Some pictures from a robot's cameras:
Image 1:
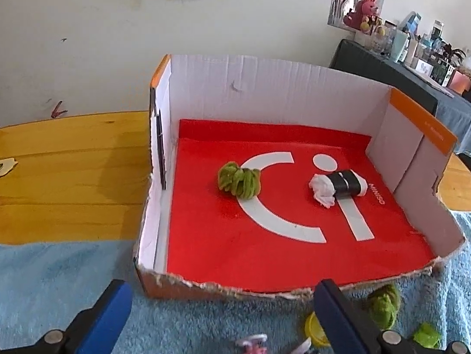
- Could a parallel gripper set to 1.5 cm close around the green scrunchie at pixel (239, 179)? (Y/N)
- N.
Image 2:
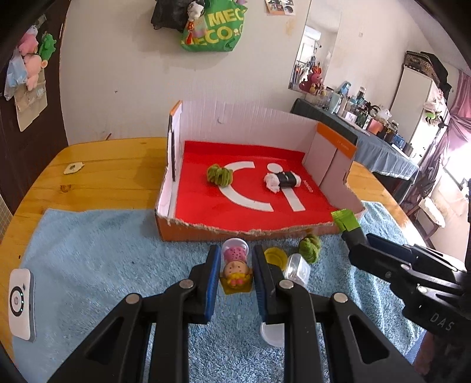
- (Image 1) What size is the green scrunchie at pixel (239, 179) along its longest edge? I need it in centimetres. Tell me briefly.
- 4.1 cm or so.
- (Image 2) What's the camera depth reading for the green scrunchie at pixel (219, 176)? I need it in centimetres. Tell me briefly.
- That's 26.6 cm.
